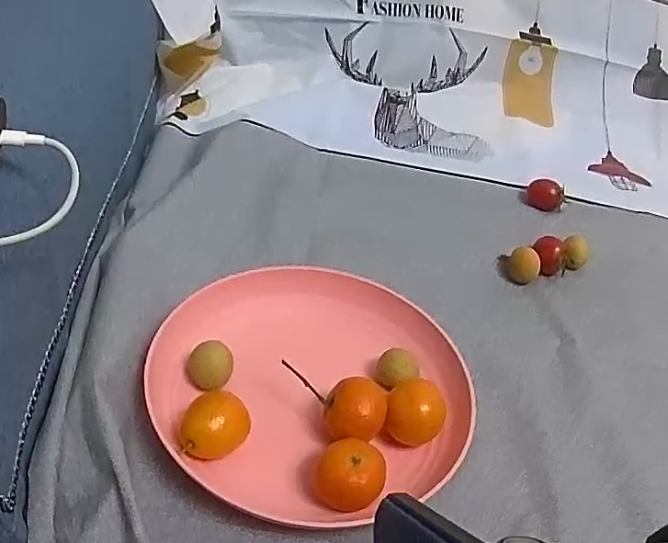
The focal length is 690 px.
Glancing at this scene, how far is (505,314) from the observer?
20.29 inches

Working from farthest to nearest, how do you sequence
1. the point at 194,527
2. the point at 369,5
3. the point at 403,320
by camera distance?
the point at 369,5
the point at 403,320
the point at 194,527

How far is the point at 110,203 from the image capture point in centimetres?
49.0

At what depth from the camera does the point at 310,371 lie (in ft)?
1.402

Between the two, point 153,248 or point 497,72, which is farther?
point 497,72

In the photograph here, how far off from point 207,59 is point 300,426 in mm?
464

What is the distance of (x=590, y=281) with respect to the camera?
56.2 centimetres

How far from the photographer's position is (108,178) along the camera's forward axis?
489mm

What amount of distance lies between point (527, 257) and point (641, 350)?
0.120 metres

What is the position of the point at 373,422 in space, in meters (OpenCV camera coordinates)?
(0.024, 0.083, 0.376)

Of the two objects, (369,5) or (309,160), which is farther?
(369,5)

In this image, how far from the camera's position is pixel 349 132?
0.677 m

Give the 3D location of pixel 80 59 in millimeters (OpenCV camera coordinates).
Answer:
(-179, -160, 463)

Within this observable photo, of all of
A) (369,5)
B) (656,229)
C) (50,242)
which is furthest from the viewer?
(369,5)

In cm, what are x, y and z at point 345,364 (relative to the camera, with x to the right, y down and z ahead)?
(0.8, 5.9, 43.7)

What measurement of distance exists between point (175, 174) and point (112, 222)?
0.091 meters

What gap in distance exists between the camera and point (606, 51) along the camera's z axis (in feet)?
2.459

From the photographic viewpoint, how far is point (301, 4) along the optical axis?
0.726m

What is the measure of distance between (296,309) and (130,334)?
4.58 inches

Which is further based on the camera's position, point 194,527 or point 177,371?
point 177,371

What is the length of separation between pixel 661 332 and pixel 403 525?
478 mm

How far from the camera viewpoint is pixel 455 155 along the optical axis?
2.226 ft

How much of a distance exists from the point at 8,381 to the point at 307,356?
0.193 m
